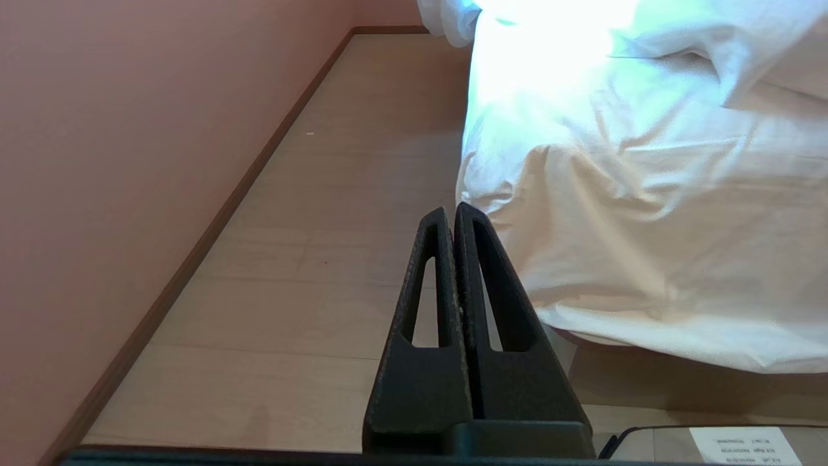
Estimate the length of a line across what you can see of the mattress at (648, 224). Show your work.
Real size ~ 32.3 cm
Edges: (634, 345), (669, 57)
Apparent size = sqrt((669 - 634)**2 + (345 - 57)**2) = 290 px
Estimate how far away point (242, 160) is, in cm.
121.5
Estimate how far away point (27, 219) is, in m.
0.629
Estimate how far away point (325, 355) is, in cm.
85.1
